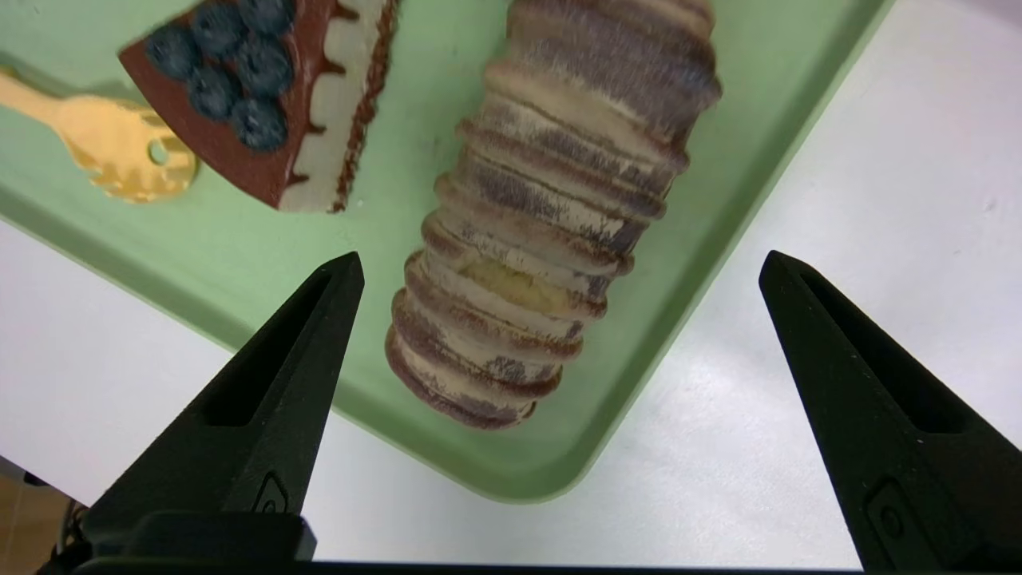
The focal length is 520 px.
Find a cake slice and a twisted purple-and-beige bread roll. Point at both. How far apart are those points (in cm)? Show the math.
Cake slice: pixel (257, 73), depth ≈ 14.3 cm
Twisted purple-and-beige bread roll: pixel (601, 78), depth ≈ 13.1 cm
Gap in the image plane ≈ 9.4 cm
Depth gap = 14.3 − 13.1 = 1.2 cm
Distance = √(gap in the image plane² + depth gap²) = √(9.4² + 1.2²) = 9.5 cm
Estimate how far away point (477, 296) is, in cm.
15.5
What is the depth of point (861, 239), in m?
0.17
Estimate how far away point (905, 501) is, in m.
0.07
